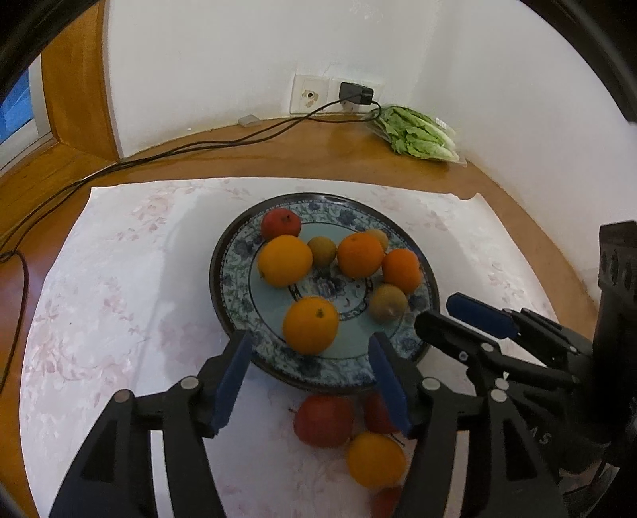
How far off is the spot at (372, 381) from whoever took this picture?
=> Around 13.3 centimetres
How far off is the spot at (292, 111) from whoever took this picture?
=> Around 41.6 centimetres
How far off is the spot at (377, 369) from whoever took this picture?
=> Around 10.0 centimetres
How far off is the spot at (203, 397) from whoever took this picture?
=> Around 7.0 centimetres
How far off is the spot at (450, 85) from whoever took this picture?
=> Around 43.4 centimetres
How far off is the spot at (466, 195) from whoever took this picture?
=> Around 35.9 centimetres
